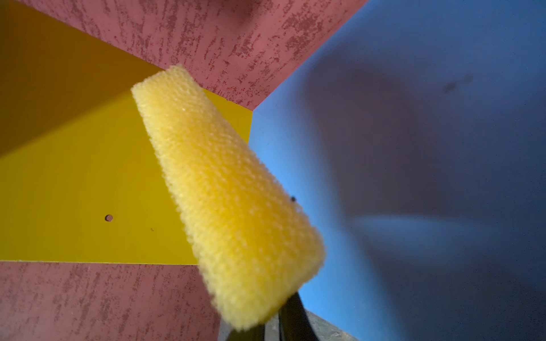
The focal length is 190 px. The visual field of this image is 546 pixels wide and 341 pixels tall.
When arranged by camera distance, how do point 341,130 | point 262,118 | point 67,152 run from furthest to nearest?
point 262,118 > point 67,152 > point 341,130

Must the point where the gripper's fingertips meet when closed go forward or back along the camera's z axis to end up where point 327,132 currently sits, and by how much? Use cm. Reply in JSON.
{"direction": "forward", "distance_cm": 4.8}

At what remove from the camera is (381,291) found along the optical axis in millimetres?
88

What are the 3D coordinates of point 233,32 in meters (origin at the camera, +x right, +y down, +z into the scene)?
(-0.058, -0.199, 0.305)

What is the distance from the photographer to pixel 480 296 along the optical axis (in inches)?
2.47

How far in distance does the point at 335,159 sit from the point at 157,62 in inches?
16.80

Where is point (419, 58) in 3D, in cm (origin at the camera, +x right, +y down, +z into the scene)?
(7.7, -5.2, 9.8)

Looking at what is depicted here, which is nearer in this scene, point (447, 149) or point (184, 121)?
point (447, 149)

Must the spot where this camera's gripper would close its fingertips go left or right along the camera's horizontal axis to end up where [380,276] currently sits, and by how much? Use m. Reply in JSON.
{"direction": "right", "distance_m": 0.053}

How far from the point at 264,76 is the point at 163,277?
55.1 centimetres

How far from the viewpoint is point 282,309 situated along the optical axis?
0.223 ft

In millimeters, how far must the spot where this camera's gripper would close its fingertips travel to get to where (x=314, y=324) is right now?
254

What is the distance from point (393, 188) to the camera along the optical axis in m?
0.094

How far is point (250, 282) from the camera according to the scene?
6.8cm

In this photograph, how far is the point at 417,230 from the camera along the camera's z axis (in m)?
0.082

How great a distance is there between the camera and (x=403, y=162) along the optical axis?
93 mm

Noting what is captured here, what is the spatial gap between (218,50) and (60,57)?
0.218m

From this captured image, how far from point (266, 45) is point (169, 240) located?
0.305 metres

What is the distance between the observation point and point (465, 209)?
0.071 metres

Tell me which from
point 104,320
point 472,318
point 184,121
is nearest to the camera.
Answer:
point 472,318

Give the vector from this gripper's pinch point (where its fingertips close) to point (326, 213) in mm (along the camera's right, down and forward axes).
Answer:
(38, -21, 32)

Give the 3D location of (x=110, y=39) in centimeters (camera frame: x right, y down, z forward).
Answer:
(-29.5, -21.8, 35.3)

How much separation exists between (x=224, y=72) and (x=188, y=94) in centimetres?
31.6

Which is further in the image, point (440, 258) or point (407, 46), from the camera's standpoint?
point (407, 46)

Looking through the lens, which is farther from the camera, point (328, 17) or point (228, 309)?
point (328, 17)

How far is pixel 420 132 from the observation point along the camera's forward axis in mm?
90

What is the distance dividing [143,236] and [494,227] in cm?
24.4
